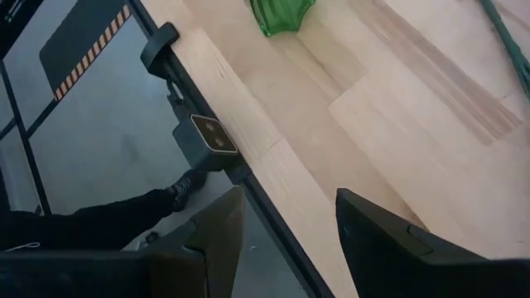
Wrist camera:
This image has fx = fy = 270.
<question>Teleop check: in the wrist view, should I jog up or down to line up with the green vase, and how far (m)? Return JSON. Count up as positive.</question>
<answer>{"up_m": 0.087}</answer>
<question>How far back from the lens is the green vase (m)? Return JSON.</question>
<answer>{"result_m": 0.241}</answer>
